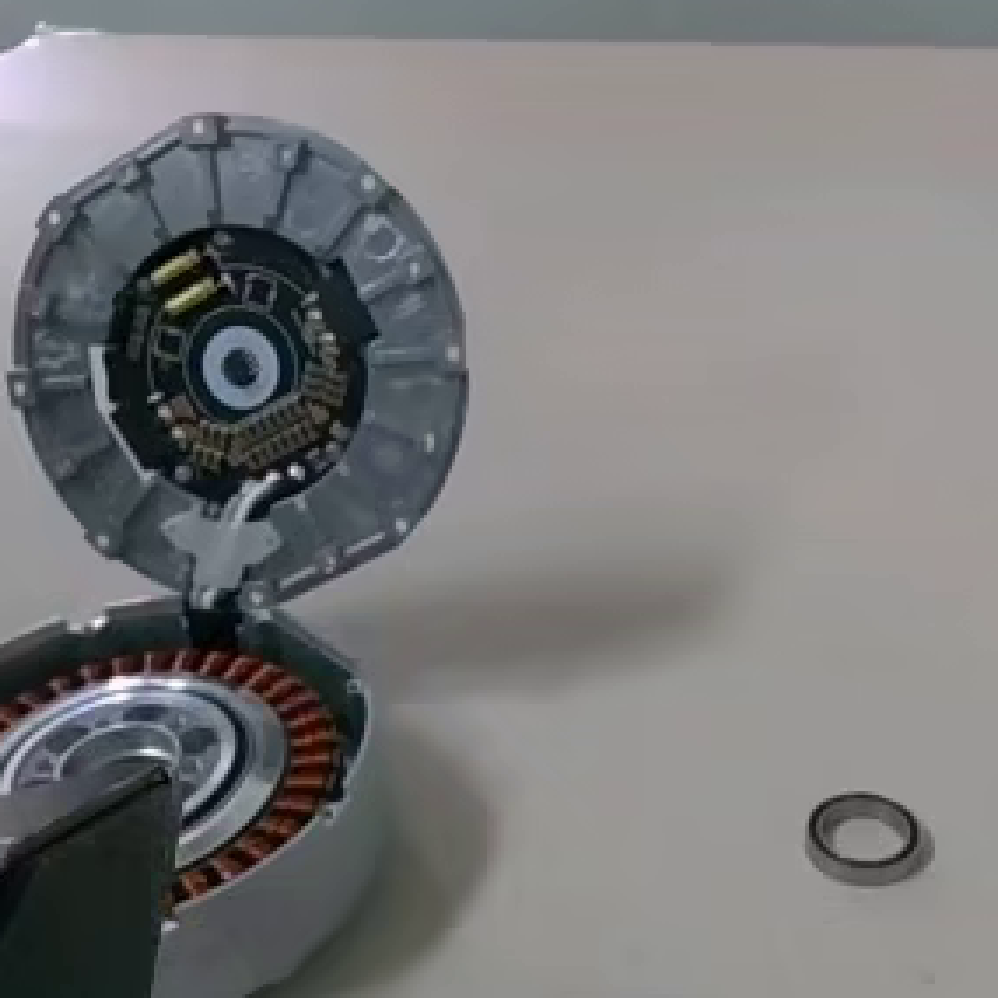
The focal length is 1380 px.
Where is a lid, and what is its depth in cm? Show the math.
Location: (243, 383)
Opposite edges: (137, 151), (345, 568)
Apparent span = √((345 − 137)² + (568 − 151)²) = 466 px
Physical span ≈ 8.6 cm
Depth = focal length × physical span ÷ apparent span = 1380 × 8.6 ÷ 466 = 25.5 cm
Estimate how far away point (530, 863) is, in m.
0.245
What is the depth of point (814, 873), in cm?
23.8
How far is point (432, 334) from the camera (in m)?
0.253
